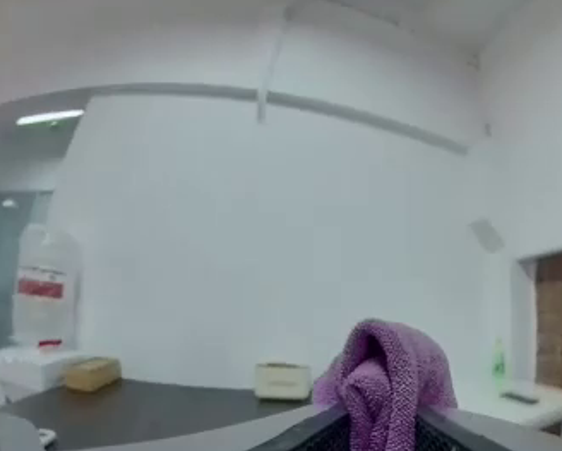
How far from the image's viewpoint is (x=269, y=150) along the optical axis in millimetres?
1278

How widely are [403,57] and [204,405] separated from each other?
210.9 centimetres

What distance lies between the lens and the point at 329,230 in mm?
1155

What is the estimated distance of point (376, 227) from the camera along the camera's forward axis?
1161 mm

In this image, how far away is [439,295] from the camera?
105.3cm

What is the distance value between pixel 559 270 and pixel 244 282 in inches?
60.54

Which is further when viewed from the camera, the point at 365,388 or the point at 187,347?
the point at 187,347

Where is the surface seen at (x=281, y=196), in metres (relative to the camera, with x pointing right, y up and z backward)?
(0.002, 0.130, -1.205)

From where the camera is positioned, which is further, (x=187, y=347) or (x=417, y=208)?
(x=417, y=208)

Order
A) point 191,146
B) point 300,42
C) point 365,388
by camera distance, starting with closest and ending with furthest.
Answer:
point 365,388, point 191,146, point 300,42

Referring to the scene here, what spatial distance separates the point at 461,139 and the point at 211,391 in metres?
1.815

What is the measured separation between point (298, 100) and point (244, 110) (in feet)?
0.905

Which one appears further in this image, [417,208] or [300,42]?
[300,42]

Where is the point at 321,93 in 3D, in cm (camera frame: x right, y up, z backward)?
(17.5, 69.9, -134.4)

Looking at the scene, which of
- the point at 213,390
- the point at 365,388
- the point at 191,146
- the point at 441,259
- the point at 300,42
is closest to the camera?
the point at 365,388

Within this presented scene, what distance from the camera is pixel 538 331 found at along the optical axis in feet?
2.658

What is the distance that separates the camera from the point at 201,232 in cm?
116.0

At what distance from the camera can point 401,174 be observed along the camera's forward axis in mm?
1249

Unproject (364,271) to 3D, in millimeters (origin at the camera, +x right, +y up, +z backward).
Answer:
(360, -201, -1096)

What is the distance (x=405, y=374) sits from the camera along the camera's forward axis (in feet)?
0.253

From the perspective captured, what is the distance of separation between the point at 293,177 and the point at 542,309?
4.775 feet

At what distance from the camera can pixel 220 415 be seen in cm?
69.8

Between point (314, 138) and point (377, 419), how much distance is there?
132.9 cm
